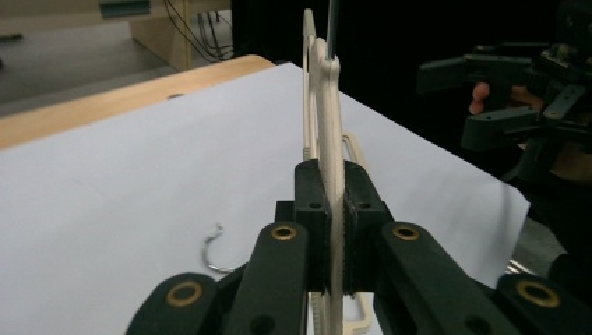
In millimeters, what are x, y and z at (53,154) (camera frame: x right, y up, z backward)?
(-282, 16, -349)

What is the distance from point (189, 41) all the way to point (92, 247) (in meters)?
1.532

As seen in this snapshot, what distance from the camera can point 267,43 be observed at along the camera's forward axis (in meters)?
1.423

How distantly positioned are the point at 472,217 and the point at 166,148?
0.410 m

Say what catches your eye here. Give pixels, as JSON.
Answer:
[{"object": "cream hanger", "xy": [334, 161]}]

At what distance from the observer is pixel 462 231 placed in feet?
1.235

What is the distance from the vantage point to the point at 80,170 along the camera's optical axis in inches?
13.33

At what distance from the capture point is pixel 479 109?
26.0 centimetres

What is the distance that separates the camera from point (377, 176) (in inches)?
16.75

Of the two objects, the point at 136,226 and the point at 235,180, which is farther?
the point at 235,180

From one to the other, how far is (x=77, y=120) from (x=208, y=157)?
8.10 inches

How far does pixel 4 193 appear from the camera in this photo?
0.990ft

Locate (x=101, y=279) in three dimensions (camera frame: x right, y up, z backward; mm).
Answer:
(-169, -97, -259)

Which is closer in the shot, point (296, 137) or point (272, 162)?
point (272, 162)

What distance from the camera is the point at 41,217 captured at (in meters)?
0.290

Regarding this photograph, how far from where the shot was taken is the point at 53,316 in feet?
0.766

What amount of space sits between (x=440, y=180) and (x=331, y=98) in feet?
1.336

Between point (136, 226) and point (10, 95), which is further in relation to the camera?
point (10, 95)
